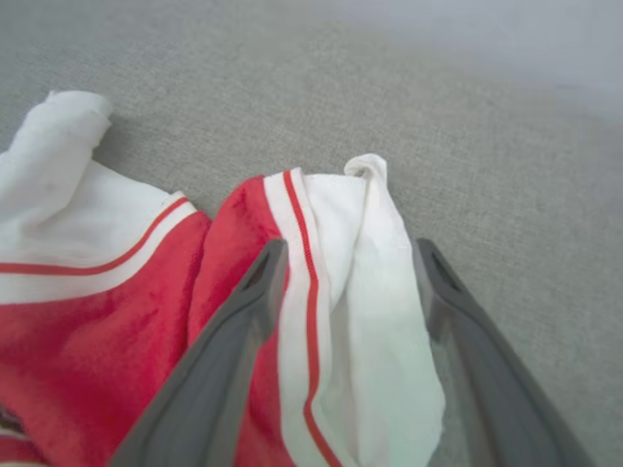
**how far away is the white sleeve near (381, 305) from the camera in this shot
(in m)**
0.123 metres

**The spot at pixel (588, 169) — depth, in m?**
0.178 metres

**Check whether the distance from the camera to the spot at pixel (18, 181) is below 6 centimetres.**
No

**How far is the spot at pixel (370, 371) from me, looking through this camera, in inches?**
4.6 inches

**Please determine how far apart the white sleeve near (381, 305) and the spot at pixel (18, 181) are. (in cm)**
15.4 centimetres

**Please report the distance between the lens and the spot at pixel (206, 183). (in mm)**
177 millimetres

